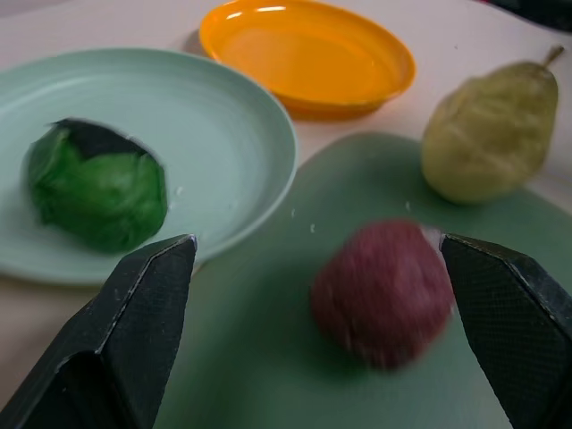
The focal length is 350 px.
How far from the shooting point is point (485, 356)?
0.264 ft

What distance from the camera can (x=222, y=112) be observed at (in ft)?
0.800

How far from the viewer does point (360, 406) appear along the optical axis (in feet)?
0.449

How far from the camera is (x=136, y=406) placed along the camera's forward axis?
0.064 metres

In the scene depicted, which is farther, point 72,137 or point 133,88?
point 133,88

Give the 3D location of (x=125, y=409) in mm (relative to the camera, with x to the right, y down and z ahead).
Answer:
(-28, 34, 61)

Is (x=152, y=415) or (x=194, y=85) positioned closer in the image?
(x=152, y=415)

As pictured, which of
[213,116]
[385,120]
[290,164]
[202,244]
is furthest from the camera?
[385,120]

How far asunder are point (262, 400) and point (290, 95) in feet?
0.655

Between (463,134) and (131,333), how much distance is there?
7.35 inches

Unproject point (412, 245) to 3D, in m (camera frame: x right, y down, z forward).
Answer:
(0.047, 0.011, 0.130)

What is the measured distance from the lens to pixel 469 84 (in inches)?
7.68

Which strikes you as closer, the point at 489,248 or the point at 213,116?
the point at 489,248

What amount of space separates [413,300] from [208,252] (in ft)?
0.290

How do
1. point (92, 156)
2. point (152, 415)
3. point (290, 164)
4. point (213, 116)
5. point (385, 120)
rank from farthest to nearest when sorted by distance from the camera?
point (385, 120) > point (213, 116) > point (290, 164) > point (92, 156) > point (152, 415)

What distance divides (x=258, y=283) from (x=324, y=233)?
0.160ft

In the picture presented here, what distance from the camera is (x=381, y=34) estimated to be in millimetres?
358

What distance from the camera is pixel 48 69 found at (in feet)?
0.732

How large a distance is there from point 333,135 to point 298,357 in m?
0.165

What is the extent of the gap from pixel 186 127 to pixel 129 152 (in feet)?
0.298

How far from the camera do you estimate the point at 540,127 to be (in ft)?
0.591

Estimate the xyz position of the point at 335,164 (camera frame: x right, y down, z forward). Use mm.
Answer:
(33, -35, 234)

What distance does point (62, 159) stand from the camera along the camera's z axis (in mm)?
133
